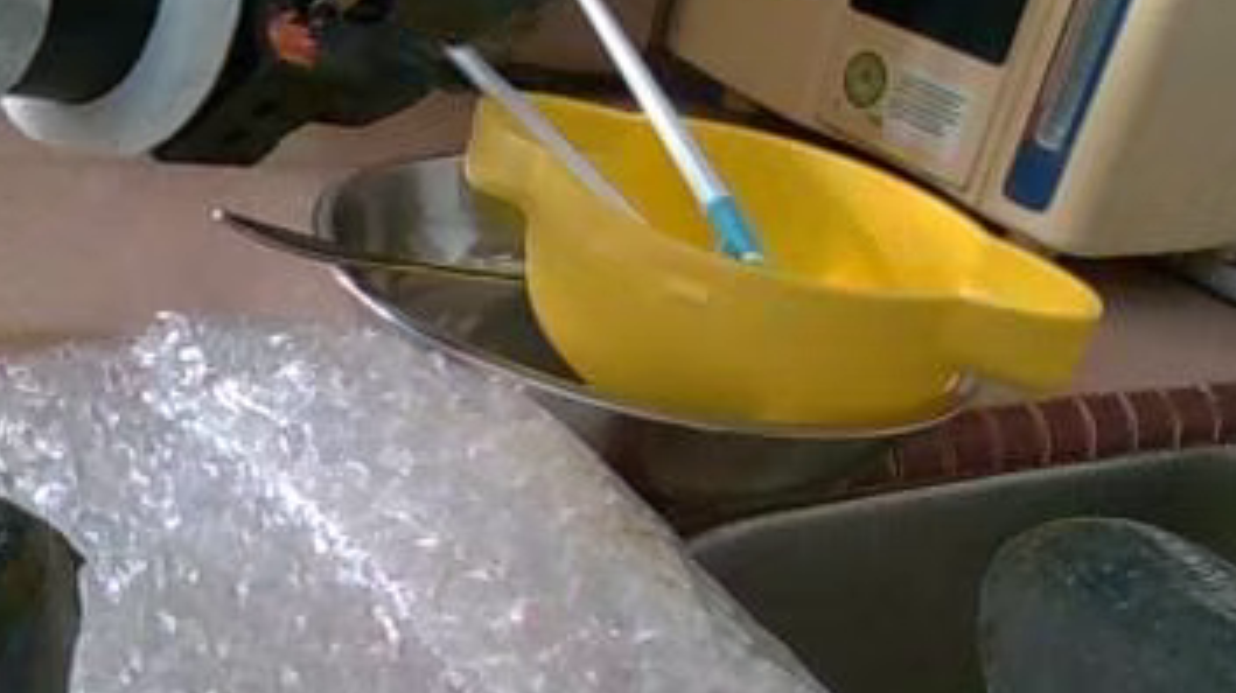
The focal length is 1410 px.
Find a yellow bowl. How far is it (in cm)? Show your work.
Pixel: (887, 295)
Opposite edges: (527, 240), (1090, 334)
Span in the image = √((1090 − 527)² + (334 − 240)²) = 571 px
True span ≈ 11.9 cm
Depth = focal length × true span ÷ span in the image = 1410 × 11.9 ÷ 571 = 29.4 cm
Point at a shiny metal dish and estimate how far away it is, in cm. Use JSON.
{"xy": [709, 470], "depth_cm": 31.4}
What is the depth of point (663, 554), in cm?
24.0
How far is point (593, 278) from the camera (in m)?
0.29
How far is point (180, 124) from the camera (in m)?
0.27
